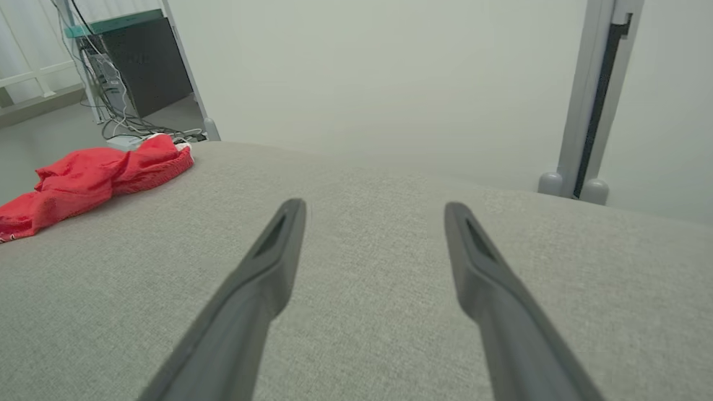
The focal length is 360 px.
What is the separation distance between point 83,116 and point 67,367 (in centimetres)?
259.1

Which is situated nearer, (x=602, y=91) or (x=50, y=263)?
(x=50, y=263)

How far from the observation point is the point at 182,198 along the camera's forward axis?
43.3cm

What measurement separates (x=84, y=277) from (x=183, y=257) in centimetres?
9.4

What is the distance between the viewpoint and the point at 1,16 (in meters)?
2.14

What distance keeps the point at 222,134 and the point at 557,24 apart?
951 millimetres

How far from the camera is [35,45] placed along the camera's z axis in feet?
7.57

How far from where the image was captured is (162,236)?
369 millimetres

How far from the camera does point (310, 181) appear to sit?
43.6 centimetres

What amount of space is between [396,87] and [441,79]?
97 millimetres

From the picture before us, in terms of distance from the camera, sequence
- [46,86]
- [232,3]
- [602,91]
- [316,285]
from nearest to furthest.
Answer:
1. [316,285]
2. [602,91]
3. [232,3]
4. [46,86]

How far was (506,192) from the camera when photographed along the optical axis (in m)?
0.38

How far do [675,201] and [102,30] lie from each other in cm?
221.0

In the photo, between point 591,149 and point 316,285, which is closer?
point 316,285

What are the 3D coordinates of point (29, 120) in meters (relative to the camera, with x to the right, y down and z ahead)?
(-2.153, -0.529, 2.360)

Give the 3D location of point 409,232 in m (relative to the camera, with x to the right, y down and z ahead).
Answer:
(0.048, 0.029, 0.321)

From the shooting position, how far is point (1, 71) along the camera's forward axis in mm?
2220

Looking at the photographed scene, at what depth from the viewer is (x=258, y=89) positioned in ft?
3.02

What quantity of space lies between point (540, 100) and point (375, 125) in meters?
0.34

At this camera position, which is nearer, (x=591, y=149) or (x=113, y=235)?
(x=113, y=235)

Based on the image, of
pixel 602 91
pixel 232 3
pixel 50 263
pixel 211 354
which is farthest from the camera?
pixel 232 3

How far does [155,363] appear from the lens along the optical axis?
245 millimetres

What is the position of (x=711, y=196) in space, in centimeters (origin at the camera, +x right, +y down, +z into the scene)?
(53.4, -0.5, 48.1)
